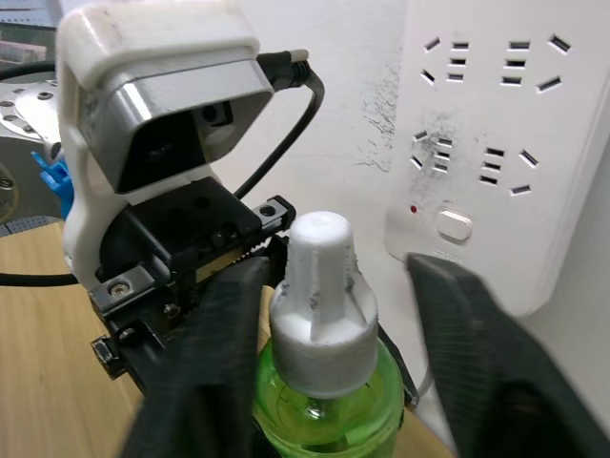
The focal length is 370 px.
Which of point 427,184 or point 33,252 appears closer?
point 427,184

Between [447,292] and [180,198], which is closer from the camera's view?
[447,292]

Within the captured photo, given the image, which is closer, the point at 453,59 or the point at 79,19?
the point at 79,19

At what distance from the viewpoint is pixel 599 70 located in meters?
0.127

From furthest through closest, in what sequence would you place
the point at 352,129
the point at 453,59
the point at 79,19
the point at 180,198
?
the point at 352,129 → the point at 453,59 → the point at 180,198 → the point at 79,19

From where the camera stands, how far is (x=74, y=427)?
293mm

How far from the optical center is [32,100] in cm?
16.5

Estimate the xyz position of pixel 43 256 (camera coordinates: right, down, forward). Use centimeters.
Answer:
(-34.3, 3.5, 47.9)

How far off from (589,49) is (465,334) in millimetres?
123

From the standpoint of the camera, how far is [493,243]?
0.173 metres

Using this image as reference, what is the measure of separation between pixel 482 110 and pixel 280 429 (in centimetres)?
14.6

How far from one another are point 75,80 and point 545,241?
0.176 metres

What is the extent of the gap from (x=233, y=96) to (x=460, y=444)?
0.089 metres

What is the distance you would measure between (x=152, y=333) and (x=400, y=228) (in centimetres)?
14.1

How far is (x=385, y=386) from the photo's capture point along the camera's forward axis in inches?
3.90

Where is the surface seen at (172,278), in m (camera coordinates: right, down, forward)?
(-0.041, 0.015, 0.116)

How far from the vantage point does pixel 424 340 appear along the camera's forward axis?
83 mm

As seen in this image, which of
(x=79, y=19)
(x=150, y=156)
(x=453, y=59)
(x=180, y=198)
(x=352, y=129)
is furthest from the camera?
(x=352, y=129)

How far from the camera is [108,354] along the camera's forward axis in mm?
124

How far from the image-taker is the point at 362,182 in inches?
11.02

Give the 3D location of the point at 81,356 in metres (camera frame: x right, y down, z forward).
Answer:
(-0.212, 0.120, 0.347)

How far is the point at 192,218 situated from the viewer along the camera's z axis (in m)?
0.126

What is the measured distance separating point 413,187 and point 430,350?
0.421 ft
